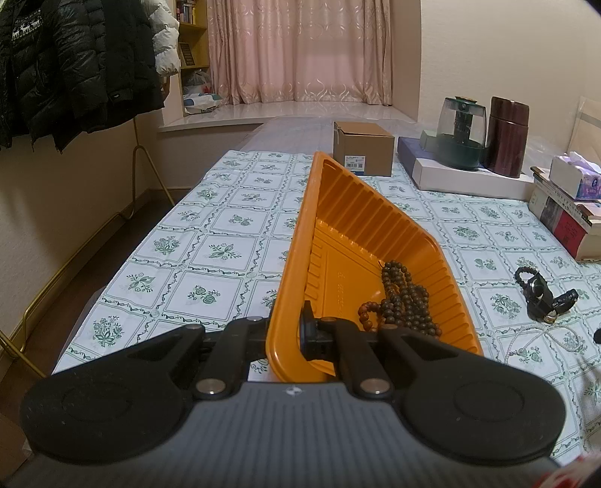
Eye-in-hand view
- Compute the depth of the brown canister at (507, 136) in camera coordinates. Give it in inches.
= 20.1
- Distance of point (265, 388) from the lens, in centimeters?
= 6.0
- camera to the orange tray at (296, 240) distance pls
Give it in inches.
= 6.4
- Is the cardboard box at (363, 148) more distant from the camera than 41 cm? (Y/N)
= Y
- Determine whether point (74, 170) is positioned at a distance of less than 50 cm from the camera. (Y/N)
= N
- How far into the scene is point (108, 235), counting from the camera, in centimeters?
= 134.5
